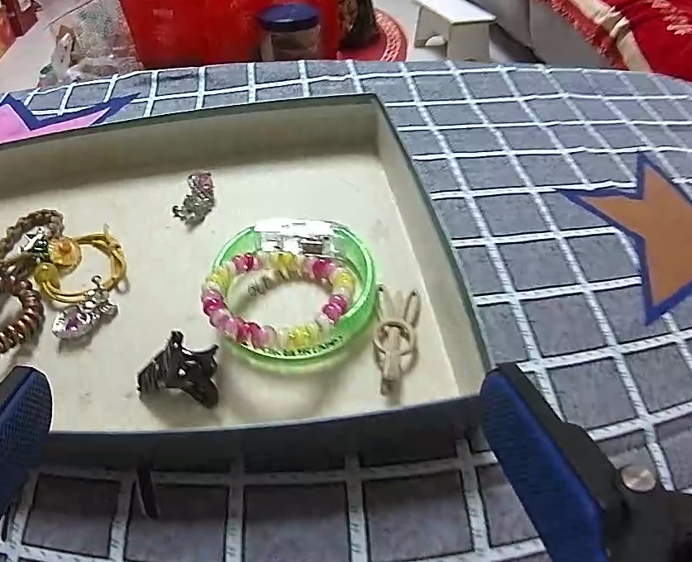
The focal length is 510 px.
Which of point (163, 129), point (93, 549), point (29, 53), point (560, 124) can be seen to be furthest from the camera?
point (29, 53)

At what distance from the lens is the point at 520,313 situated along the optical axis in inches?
9.20

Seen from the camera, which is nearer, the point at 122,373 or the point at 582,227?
the point at 122,373

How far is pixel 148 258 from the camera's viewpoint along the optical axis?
0.25 metres

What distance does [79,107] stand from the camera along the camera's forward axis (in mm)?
378

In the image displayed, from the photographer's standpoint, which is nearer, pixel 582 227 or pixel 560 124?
pixel 582 227

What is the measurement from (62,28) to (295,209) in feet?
2.50

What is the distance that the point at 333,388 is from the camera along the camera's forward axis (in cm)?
20.5

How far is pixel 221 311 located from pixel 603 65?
3.914ft

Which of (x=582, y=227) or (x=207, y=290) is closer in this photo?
(x=207, y=290)

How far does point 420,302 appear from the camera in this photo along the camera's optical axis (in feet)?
0.77

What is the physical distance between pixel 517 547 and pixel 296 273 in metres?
0.16

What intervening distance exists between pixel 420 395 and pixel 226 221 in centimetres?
14.0

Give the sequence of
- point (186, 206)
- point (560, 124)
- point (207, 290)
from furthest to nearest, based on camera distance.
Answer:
1. point (560, 124)
2. point (186, 206)
3. point (207, 290)

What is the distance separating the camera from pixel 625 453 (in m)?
0.18

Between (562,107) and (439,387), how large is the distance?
279 millimetres

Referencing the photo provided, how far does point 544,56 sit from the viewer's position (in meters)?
1.36

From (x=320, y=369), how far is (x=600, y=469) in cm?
14.5

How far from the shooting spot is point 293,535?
16.5 cm

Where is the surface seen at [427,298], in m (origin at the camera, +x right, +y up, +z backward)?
(0.038, -0.009, -0.238)

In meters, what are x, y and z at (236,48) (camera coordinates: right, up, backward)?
(-0.152, 0.338, -0.672)

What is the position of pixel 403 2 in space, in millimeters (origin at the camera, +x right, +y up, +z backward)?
(313, 1283, -2123)

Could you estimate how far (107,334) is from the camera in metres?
0.22
